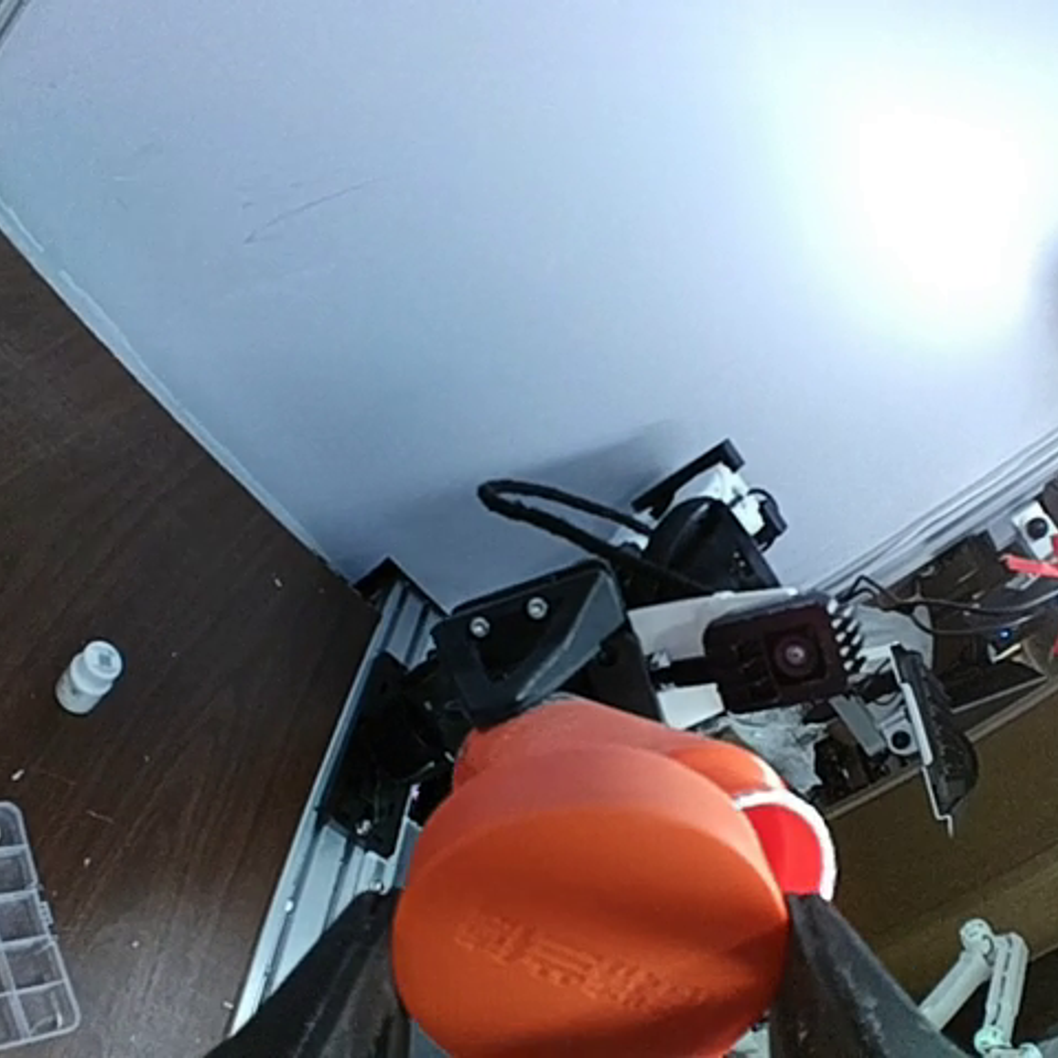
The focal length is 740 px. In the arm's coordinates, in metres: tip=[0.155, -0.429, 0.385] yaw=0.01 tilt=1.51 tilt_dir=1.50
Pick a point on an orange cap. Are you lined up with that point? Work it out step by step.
Orange cap: pixel (594, 904)
Going straight down, the gripper lands at: (586, 936)
Gap right in the image ~ -0.010 m
Gap up in the image ~ -0.004 m
Image right, in the arm's axes = (cos(yaw), sin(yaw)) = (cos(0.01), sin(0.01)) = (1.000, 0.010)
Image up, in the arm's axes = (-sin(yaw), cos(yaw)) = (-0.010, 1.000)
Move = gap right * image right + gap up * image up = -0.010 * (1.000, 0.010) + (-0.004) * (-0.010, 1.000) = (-0.010, -0.004) m
New position = tip + move = (0.155, -0.429) + (-0.010, -0.004) = (0.145, -0.433) m
Distance to move = sqrt((-0.010)**2 + (-0.004)**2) = 0.011 m
Lined up (within 0.02 m)? 0.011 < 0.02, so yes
